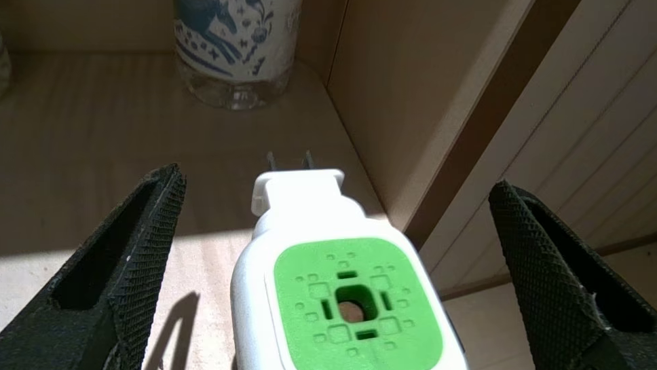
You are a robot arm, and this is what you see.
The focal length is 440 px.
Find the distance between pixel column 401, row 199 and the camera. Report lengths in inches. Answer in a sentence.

Seen from the camera, pixel column 401, row 199 lies at a depth of 8.5 in.

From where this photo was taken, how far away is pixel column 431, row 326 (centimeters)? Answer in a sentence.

The distance from the camera to pixel column 431, row 326 is 9.5 cm.

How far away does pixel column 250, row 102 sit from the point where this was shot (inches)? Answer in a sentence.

Measured from the camera, pixel column 250, row 102 is 10.1 in away.

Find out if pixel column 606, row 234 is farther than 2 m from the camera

No

